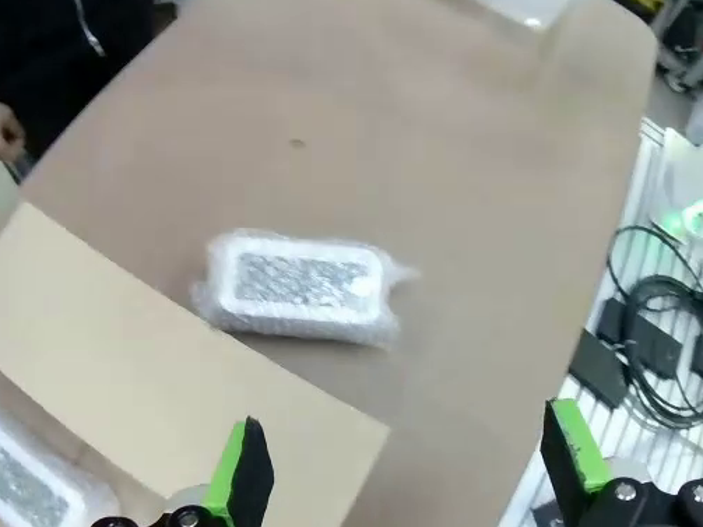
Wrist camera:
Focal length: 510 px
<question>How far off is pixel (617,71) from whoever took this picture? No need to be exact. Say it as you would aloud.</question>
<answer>seventy-eight centimetres</answer>
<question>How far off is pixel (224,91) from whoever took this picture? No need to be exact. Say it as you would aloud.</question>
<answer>sixty centimetres</answer>
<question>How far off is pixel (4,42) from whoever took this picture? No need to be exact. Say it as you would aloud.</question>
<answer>forty-seven centimetres</answer>
